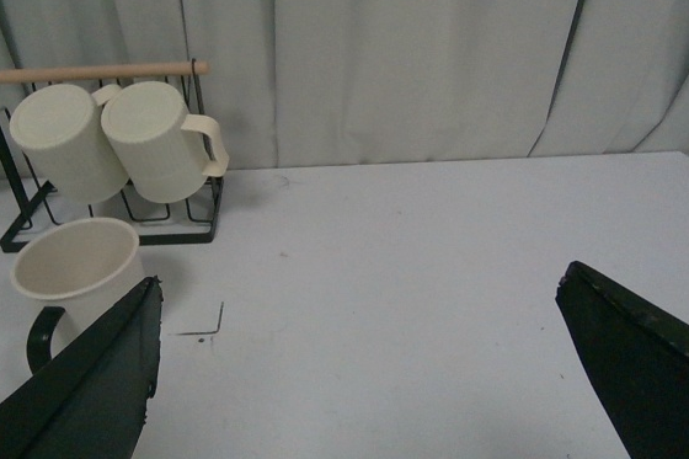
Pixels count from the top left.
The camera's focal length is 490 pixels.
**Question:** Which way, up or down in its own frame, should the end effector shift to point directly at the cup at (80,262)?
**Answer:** down

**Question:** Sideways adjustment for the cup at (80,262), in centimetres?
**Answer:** 20.1cm left

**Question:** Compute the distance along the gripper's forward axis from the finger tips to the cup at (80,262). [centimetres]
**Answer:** 25.2cm

